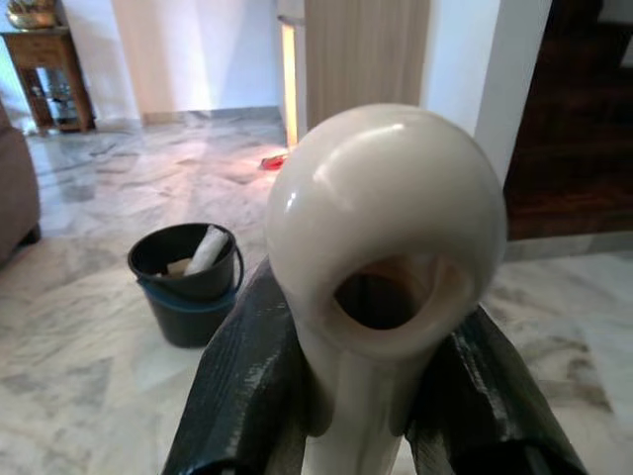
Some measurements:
Looking through the camera, point (375, 459) is about 8.1 cm away.
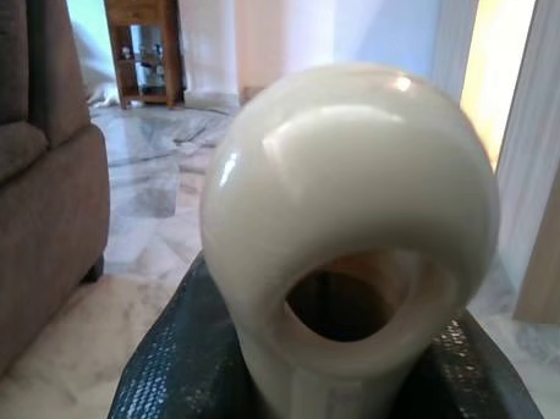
Looking through the camera, point (27, 159) is about 94.8 cm away.
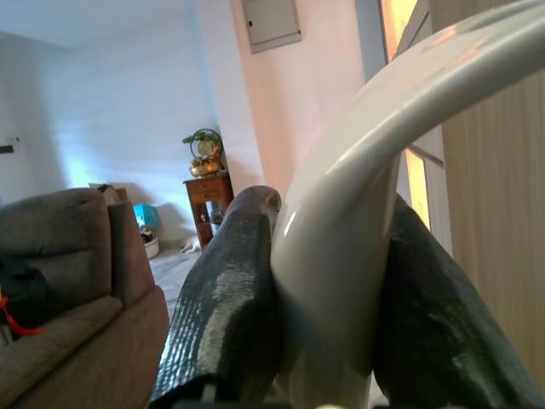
Looking through the camera, point (476, 213) is about 92.7 cm away.
